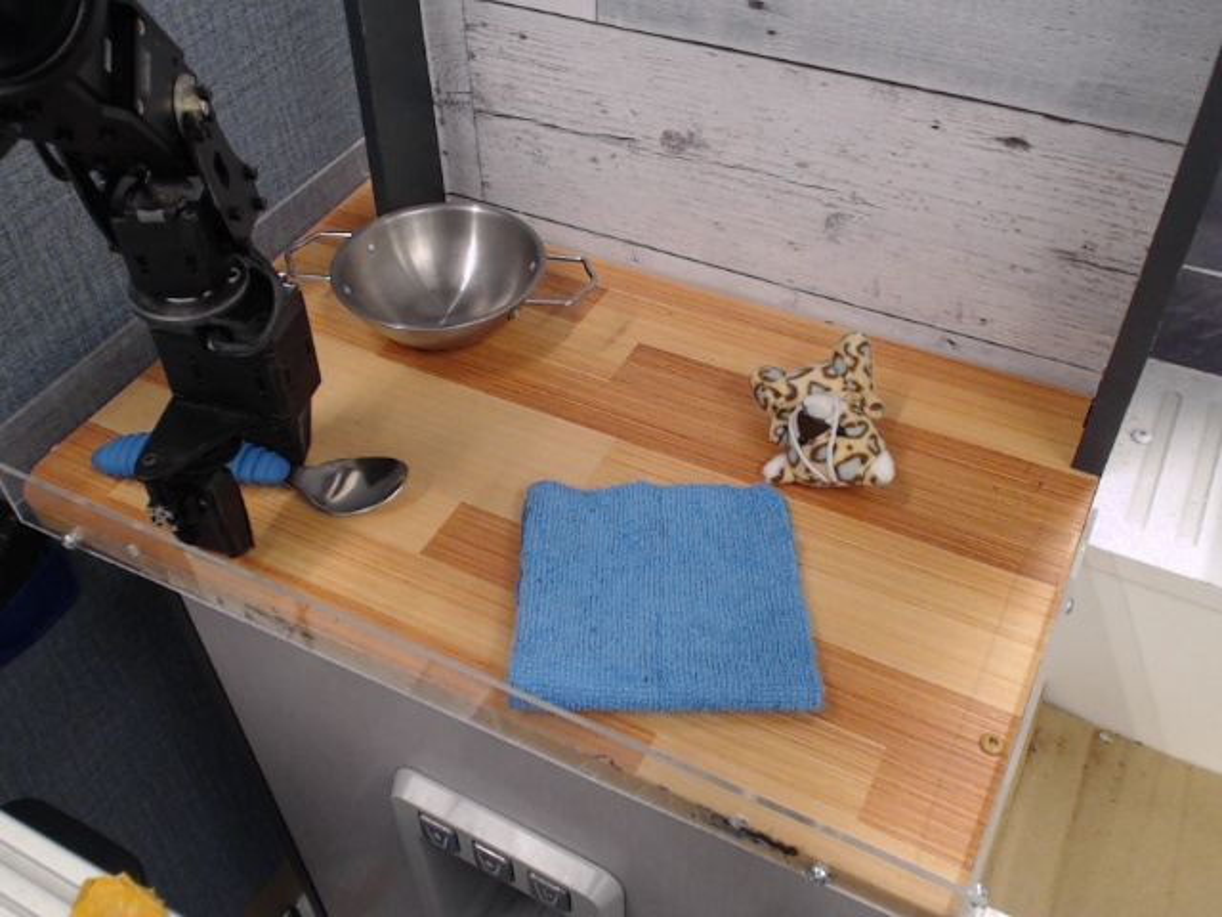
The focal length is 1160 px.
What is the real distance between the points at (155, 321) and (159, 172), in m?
0.05
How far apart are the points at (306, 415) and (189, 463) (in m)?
0.07
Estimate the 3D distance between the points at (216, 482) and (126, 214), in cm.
10.0
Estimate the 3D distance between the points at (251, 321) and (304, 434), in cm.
10.6
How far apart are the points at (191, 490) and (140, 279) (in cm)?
7.7
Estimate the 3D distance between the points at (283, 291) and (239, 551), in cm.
11.1
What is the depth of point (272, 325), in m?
0.39
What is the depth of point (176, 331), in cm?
39.5
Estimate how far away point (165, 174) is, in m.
0.38
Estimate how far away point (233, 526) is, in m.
0.44
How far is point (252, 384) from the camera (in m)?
0.41
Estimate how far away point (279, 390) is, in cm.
40.6
